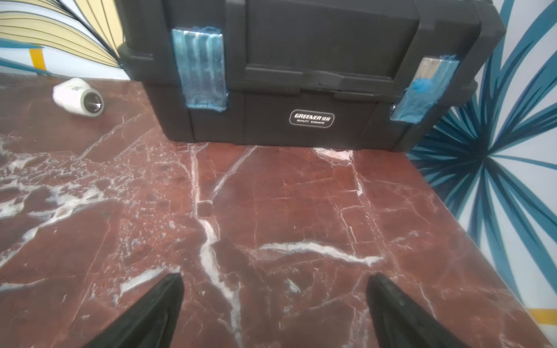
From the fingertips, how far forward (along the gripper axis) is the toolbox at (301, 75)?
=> Roughly 6.8 in ahead of the tips.
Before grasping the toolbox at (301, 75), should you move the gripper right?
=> Yes.
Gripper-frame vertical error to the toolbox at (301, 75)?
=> Move 3.2 in up.
